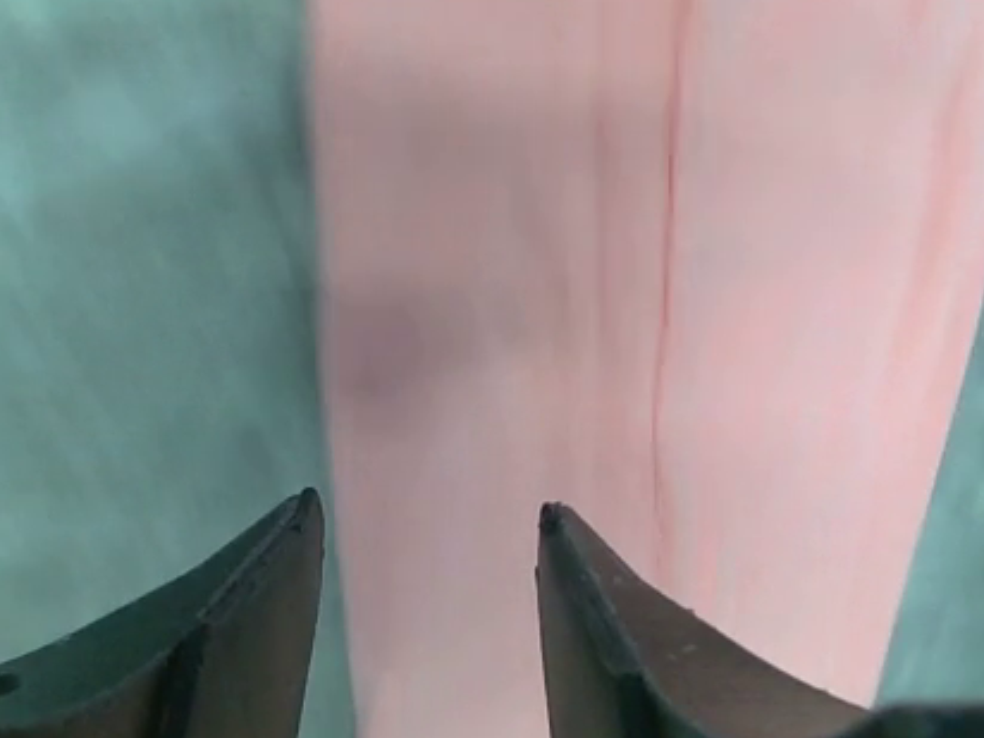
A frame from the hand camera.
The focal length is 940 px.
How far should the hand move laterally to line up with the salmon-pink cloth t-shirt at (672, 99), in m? right: 0.056 meters
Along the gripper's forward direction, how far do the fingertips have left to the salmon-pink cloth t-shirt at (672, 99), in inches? 5.0 inches
